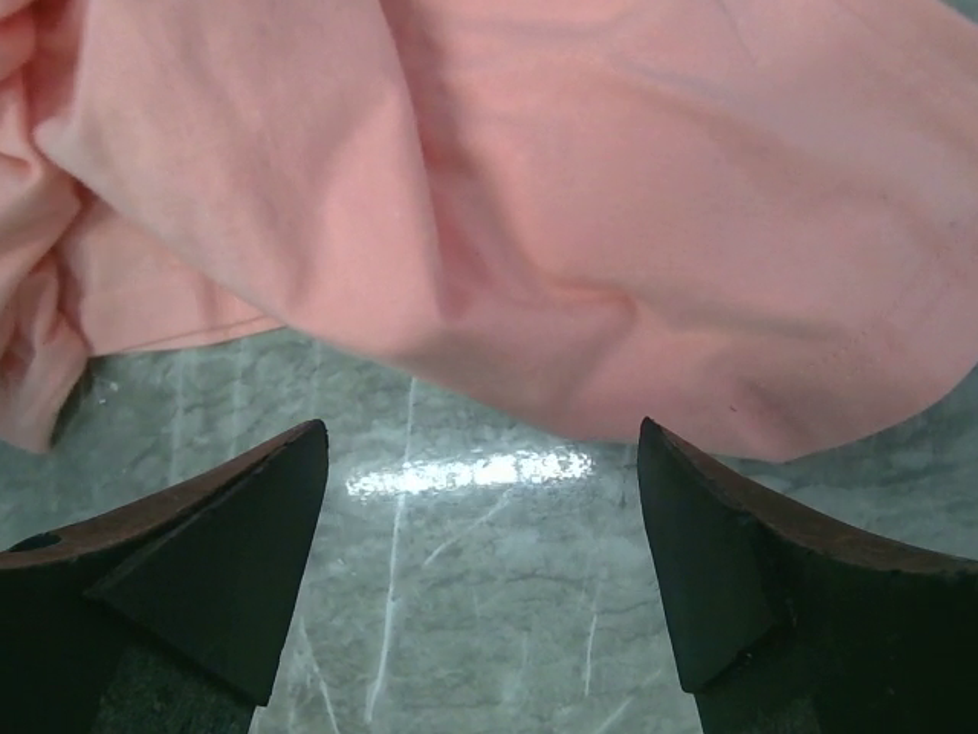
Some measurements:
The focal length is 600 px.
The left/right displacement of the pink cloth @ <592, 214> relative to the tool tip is 0.032 meters right.
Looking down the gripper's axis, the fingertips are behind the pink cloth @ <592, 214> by 0.067 meters.
